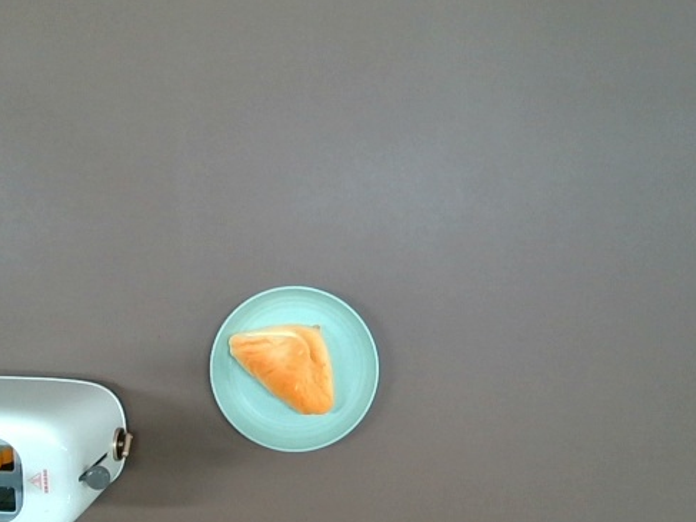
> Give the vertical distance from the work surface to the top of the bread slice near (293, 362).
Its top is 0.050 m up.
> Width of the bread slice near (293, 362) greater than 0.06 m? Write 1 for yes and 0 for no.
1
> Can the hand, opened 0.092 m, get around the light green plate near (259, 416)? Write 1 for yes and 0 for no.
0
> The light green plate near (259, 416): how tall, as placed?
I'd say 0.019 m.
